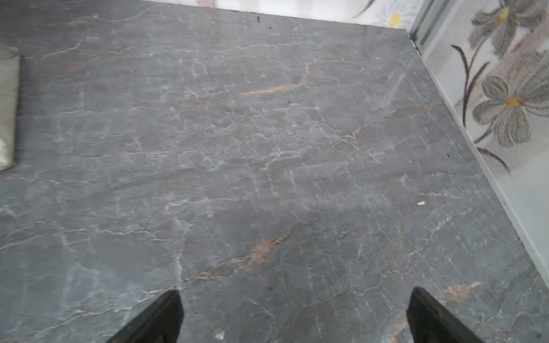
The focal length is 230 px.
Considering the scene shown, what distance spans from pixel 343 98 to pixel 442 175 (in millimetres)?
142

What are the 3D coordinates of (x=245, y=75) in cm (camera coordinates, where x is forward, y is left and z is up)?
(29.1, 3.4, 11.1)

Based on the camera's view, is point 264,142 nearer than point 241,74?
Yes

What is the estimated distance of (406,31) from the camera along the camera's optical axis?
393mm

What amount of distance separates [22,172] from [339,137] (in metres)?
0.285

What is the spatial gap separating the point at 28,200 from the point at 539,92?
509 mm

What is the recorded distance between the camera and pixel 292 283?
17.4cm

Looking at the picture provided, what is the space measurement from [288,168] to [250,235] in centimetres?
7.1

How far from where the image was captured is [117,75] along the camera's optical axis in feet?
0.885

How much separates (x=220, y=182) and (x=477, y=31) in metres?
0.417

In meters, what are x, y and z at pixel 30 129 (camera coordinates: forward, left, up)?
(0.224, 0.219, 0.035)

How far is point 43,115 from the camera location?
23.4cm

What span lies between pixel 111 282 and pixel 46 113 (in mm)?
175

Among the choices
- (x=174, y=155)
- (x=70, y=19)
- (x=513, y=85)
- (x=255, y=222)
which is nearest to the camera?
(x=255, y=222)

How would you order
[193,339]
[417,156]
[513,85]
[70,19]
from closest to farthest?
1. [193,339]
2. [417,156]
3. [513,85]
4. [70,19]

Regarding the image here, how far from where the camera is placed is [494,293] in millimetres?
178

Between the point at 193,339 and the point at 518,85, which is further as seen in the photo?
the point at 518,85

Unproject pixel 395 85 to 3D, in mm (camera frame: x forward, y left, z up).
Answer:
(312, -171, 113)

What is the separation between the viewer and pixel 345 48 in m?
0.347

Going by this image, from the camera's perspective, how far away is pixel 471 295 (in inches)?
6.93

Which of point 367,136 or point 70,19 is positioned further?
point 70,19

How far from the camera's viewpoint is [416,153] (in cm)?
25.1

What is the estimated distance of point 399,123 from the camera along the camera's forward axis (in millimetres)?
273
